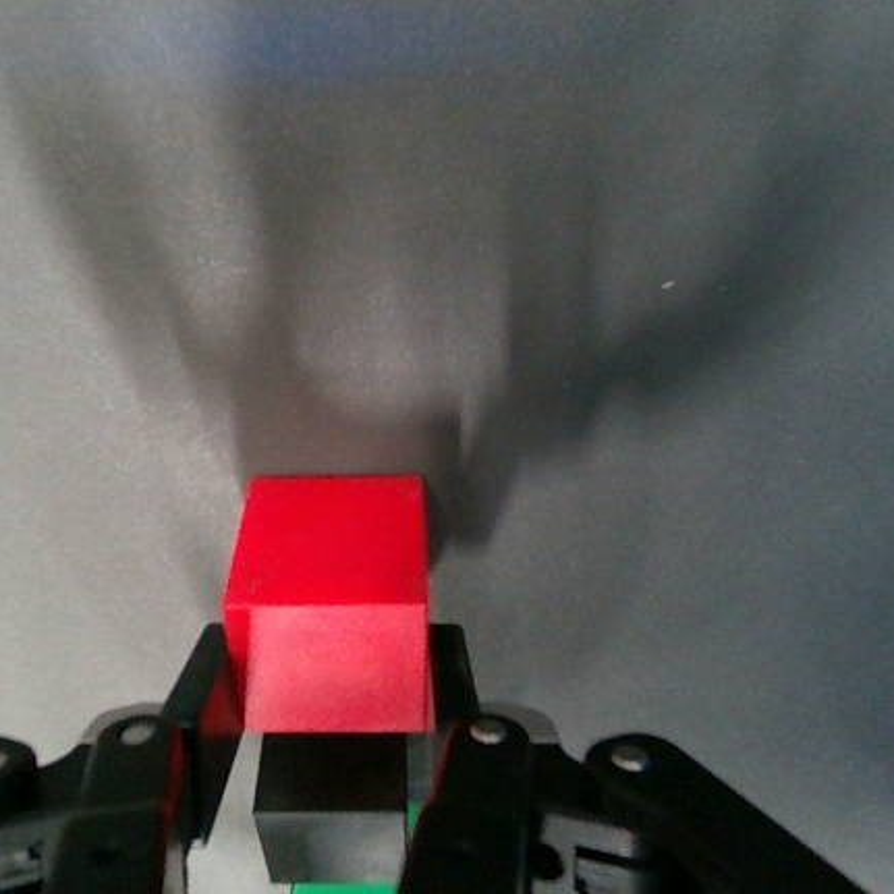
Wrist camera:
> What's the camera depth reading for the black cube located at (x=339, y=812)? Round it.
15 cm
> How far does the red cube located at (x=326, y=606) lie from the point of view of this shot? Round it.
14 cm
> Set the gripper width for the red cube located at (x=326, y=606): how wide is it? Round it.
4 cm
